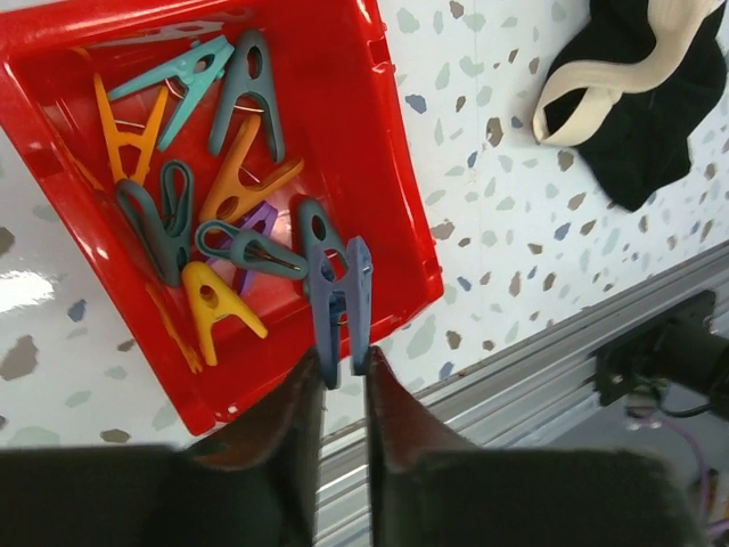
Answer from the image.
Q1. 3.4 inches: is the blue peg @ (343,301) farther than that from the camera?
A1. yes

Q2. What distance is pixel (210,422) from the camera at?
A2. around 6.7 inches

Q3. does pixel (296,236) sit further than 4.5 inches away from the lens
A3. yes

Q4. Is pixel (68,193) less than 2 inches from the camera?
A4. no

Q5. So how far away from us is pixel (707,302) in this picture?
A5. around 19.9 inches

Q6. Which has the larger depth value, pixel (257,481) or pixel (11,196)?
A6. pixel (11,196)

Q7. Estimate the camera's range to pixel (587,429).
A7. around 18.2 inches

